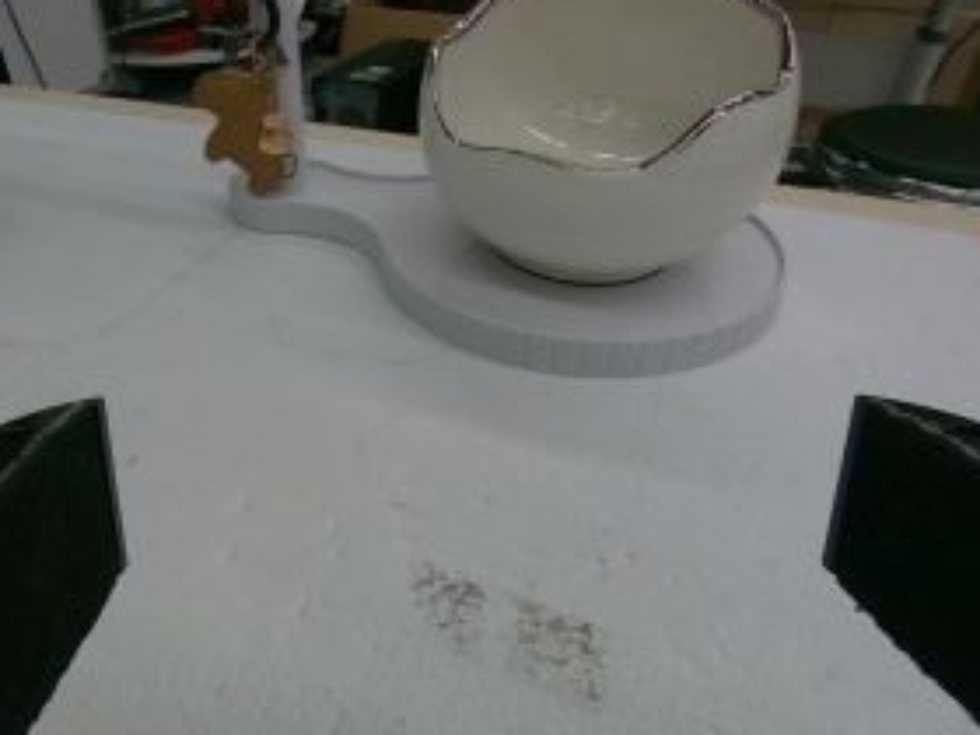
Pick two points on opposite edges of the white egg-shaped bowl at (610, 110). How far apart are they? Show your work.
True span ≈ 12.4 cm
Edge pixels: (421, 131), (792, 131)
Apparent span = 792 - 421 = 371 px
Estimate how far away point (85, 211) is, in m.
0.382
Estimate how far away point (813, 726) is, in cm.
16.7
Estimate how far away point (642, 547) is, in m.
0.207
